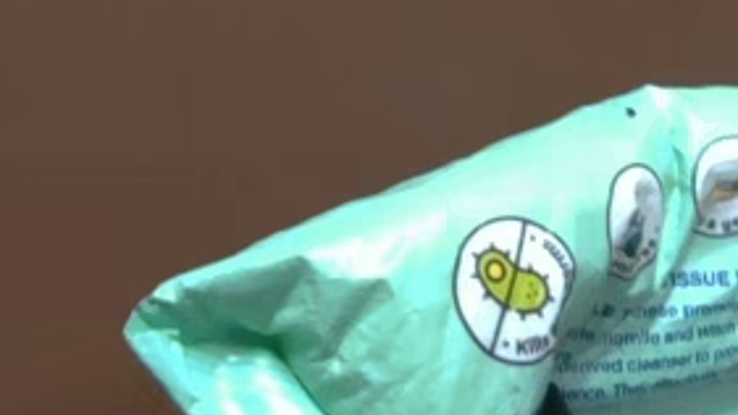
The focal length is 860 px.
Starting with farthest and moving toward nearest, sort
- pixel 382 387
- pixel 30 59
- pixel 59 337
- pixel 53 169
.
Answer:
1. pixel 59 337
2. pixel 53 169
3. pixel 30 59
4. pixel 382 387

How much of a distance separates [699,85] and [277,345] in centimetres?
43.9

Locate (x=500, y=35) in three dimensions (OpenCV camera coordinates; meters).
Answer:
(0.068, -0.088, 0.430)

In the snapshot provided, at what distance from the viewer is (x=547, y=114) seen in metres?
0.461

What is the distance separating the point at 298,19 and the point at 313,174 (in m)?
0.090

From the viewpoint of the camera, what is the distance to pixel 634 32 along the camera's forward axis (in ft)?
1.439

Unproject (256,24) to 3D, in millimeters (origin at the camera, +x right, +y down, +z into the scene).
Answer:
(-54, -88, 412)

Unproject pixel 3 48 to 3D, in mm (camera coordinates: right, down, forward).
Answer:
(-169, -74, 407)

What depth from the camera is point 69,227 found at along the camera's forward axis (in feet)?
1.535

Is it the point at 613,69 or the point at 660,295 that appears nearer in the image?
the point at 660,295

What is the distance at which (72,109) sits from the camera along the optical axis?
428 mm

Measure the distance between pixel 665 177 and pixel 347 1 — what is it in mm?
337

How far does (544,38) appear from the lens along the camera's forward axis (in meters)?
0.434

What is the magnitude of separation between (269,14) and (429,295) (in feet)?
1.152

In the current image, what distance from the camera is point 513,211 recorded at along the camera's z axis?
8.1 cm

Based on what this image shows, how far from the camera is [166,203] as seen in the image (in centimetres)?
46.6

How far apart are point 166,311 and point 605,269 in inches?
1.66

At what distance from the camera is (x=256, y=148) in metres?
0.452

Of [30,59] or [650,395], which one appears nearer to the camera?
[650,395]

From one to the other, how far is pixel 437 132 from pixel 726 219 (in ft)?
1.208

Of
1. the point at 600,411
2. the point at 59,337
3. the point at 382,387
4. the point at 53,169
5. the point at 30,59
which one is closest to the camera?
the point at 382,387

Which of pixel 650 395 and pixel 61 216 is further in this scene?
pixel 61 216

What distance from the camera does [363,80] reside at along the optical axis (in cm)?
43.6
